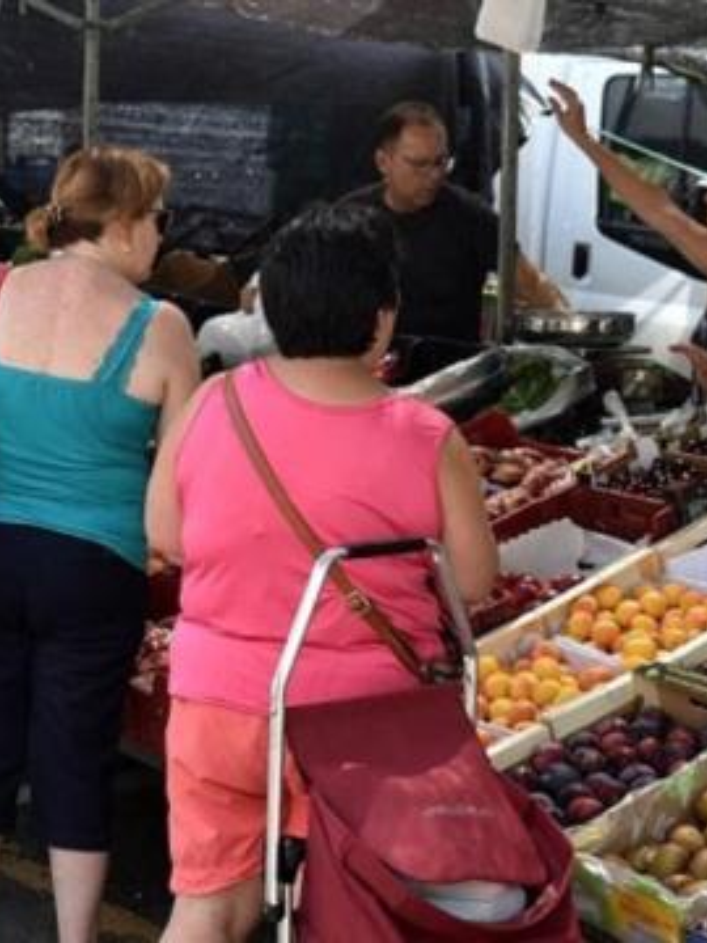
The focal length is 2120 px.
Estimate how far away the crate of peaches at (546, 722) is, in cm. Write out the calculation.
Edge pixels: (487, 750), (631, 672)
Real size ~ 36.4 cm
Apparent size = sqrt((631 - 487)**2 + (750 - 672)**2) = 164 px
Distance from the camera = focal length * real size / apparent size = 2120 * 36.4 / 164 = 470.5 cm
